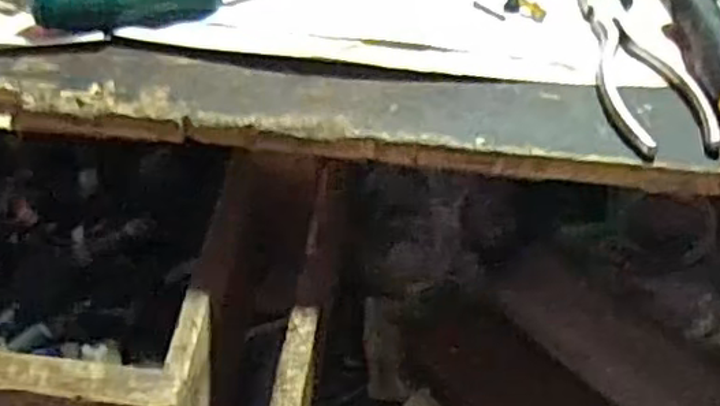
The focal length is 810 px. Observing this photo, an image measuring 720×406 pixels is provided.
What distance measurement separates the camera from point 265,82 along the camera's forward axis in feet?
1.286

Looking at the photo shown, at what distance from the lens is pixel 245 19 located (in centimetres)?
42.0

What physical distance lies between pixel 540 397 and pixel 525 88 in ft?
0.587

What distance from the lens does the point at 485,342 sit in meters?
0.481

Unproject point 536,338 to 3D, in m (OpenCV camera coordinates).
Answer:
(0.101, 0.077, 0.479)

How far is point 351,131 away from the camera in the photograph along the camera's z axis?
373 millimetres

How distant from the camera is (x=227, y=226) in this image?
18.60 inches

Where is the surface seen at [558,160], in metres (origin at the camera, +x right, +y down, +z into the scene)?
(0.090, -0.020, 0.374)

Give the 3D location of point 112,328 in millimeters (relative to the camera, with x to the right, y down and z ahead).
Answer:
(-135, 68, 441)

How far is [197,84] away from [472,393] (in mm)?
234

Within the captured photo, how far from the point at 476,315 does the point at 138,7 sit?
0.851 ft

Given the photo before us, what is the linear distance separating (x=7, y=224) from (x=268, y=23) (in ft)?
0.645

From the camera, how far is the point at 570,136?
37.8cm

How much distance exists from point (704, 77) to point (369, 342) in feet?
0.766

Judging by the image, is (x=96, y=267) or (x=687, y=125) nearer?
(x=687, y=125)

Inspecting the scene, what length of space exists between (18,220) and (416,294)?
23.9 cm

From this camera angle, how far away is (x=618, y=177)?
0.370m

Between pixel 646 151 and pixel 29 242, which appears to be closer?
pixel 646 151

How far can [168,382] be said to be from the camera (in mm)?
376

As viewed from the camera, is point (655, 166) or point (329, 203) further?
point (329, 203)

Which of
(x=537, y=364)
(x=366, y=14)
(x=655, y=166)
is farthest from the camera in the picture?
(x=537, y=364)

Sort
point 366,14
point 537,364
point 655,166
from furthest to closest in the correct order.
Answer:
point 537,364 > point 366,14 > point 655,166

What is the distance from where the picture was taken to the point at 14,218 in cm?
46.9
